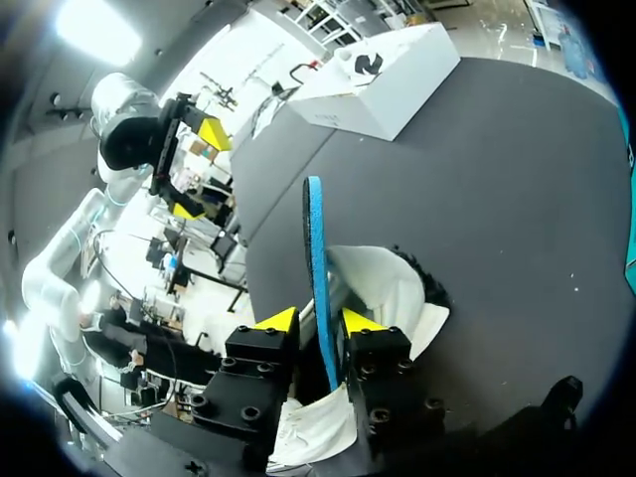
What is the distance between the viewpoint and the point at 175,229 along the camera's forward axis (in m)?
1.748

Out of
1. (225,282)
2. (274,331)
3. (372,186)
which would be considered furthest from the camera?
(225,282)

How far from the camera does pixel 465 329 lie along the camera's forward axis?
0.454ft

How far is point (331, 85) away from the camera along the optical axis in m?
0.517

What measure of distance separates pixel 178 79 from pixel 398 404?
5.091 meters

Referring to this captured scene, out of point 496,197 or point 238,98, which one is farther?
point 238,98

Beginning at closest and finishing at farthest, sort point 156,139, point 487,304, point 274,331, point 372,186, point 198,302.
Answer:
1. point 274,331
2. point 487,304
3. point 156,139
4. point 372,186
5. point 198,302

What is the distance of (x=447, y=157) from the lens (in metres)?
0.219

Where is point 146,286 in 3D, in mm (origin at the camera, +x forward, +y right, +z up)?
(3698, -4187, -1268)

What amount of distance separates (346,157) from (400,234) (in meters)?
0.205

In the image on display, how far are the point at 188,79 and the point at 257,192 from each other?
4.496 m

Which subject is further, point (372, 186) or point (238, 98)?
point (238, 98)

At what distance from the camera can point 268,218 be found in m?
0.494

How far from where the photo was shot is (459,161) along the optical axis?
20.4cm

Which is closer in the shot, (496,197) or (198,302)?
(496,197)

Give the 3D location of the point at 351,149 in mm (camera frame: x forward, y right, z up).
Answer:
(371, 59, 159)

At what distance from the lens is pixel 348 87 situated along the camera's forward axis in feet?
1.681

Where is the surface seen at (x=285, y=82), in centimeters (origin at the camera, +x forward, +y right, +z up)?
(353.2, -71.1, 315.5)

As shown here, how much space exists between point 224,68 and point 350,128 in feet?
14.220

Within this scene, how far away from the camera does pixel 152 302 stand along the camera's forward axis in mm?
3488

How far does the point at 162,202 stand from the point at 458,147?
6.301 ft

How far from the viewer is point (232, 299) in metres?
2.099

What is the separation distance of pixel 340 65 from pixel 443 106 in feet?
1.347
